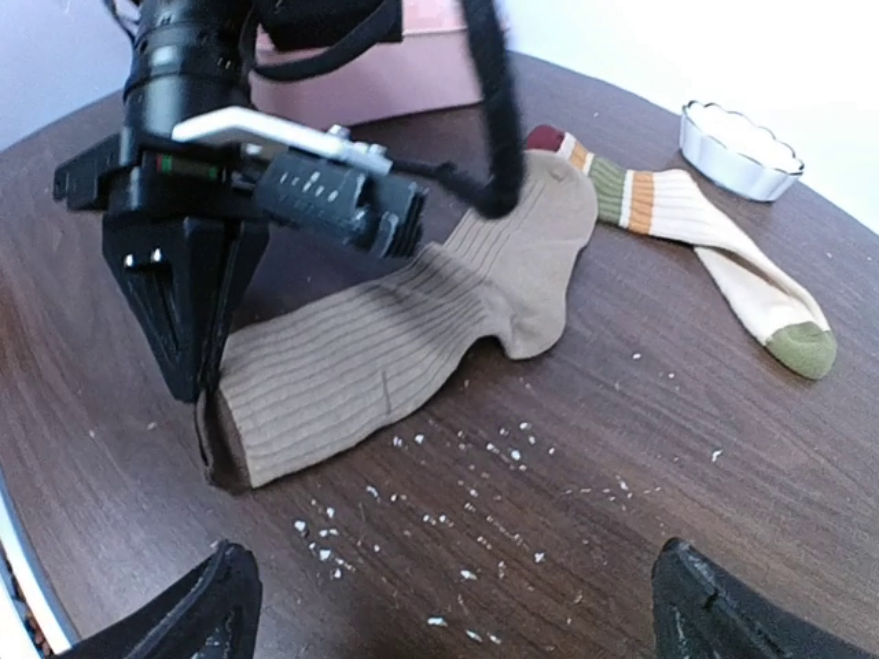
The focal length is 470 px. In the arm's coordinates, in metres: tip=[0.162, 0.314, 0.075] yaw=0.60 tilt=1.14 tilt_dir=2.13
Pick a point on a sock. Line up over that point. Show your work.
Sock: at (661, 205)
Going straight down, the gripper lands at: (438, 611)
Gap right in the image ≈ 0.163 m
Gap up in the image ≈ 0.252 m
Image right, in the arm's axes = (cos(yaw), sin(yaw)) = (cos(0.60), sin(0.60)) = (0.825, 0.565)
Image up, in the arm's axes = (-sin(yaw), cos(yaw)) = (-0.565, 0.825)
Move = gap right * image right + gap up * image up = 0.163 * (0.825, 0.565) + 0.252 * (-0.565, 0.825) = (-0.008, 0.300) m
New position = tip + move = (0.162, 0.314) + (-0.008, 0.300) = (0.154, 0.614) m
Distance to move = sqrt((-0.008)^2 + 0.300^2) = 0.300 m
Lined up to begin with (within 0.02 m)? 0.300 >= 0.02, so no
